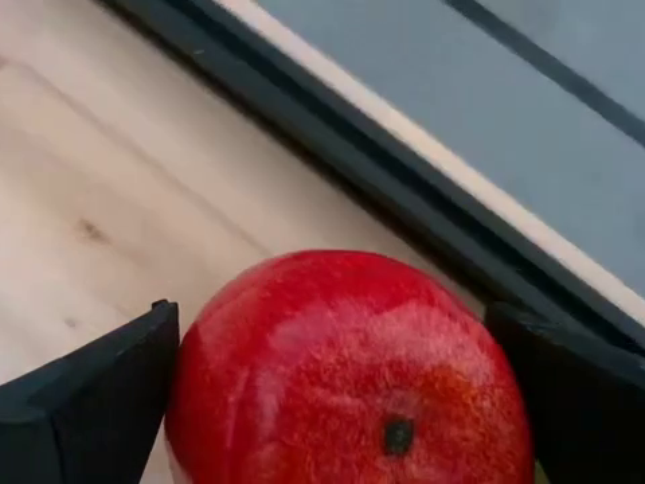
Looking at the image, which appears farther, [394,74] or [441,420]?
[394,74]

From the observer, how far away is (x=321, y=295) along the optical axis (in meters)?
0.08

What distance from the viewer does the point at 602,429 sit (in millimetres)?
75

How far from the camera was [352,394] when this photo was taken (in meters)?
0.07

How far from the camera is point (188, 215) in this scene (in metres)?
0.15

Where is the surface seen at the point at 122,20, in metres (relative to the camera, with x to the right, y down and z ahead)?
(-0.077, -0.086, 0.163)

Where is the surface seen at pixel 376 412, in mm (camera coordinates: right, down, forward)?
(9, 28, 71)

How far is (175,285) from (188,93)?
72 mm

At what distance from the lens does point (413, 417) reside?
0.07 meters

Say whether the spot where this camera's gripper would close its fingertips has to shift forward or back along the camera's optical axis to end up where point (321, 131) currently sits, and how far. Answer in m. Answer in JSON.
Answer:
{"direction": "forward", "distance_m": 0.041}

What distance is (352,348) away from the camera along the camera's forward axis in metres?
0.07

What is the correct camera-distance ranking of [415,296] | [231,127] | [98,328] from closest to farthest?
[415,296]
[98,328]
[231,127]

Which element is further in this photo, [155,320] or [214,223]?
[214,223]

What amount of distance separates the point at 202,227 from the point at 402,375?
98mm

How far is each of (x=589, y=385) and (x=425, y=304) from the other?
0.03m

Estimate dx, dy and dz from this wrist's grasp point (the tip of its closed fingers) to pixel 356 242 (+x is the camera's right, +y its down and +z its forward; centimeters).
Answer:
(0.8, -1.9, 4.8)

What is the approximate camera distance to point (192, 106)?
0.523 feet

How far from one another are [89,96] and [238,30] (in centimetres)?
6.0

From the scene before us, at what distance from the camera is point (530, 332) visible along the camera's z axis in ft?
0.30

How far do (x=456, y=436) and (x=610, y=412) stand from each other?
0.99 inches

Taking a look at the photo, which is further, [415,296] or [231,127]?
[231,127]

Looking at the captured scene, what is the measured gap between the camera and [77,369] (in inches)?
2.65

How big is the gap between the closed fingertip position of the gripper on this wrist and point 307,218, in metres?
0.06

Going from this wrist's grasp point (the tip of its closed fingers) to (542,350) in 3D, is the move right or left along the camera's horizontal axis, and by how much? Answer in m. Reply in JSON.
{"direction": "right", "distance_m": 0.039}

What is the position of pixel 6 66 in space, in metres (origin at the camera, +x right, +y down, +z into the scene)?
(-0.115, -0.064, 0.150)

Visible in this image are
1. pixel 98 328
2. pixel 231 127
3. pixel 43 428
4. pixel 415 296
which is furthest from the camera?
pixel 231 127

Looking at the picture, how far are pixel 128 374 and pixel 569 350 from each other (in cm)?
8.1
